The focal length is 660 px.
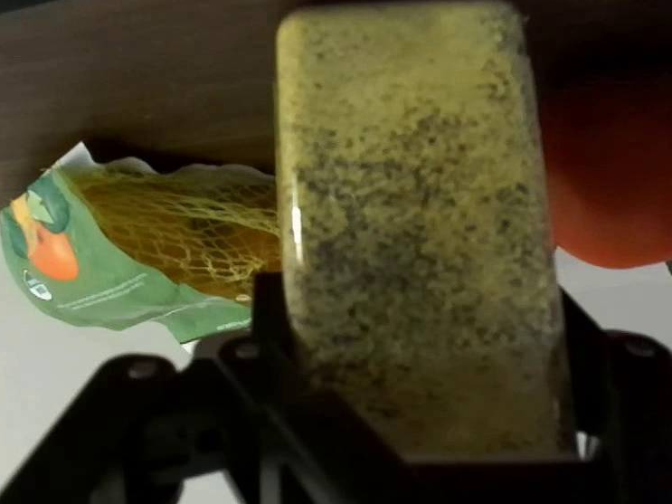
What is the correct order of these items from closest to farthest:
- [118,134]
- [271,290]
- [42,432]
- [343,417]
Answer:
[343,417], [271,290], [118,134], [42,432]

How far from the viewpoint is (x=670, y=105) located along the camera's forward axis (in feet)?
0.631

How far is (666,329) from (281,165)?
48.7 centimetres

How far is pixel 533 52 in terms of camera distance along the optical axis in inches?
7.48

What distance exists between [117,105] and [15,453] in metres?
0.491

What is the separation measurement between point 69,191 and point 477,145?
0.147 m

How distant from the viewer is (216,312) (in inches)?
11.49

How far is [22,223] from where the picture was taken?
262mm

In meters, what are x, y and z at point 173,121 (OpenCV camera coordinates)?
(-0.054, -0.043, 0.218)

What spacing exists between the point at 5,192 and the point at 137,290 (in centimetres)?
8.4

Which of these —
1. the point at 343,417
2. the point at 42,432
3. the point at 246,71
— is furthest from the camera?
the point at 42,432

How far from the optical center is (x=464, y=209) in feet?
0.445

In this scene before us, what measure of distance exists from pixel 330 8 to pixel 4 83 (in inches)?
3.80

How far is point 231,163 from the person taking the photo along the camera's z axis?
26.5 cm

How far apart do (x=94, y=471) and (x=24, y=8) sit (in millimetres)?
109

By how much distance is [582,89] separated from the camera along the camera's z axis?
0.202 m

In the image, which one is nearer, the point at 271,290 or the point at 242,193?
the point at 271,290

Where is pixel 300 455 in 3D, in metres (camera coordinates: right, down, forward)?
(-0.005, 0.027, 0.089)

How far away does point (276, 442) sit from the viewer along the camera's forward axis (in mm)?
97

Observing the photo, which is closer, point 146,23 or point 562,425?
point 562,425

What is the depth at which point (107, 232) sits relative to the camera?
0.737 ft

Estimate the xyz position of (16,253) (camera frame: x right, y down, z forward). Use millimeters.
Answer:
(-137, 1, 275)

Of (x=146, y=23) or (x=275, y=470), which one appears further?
(x=146, y=23)
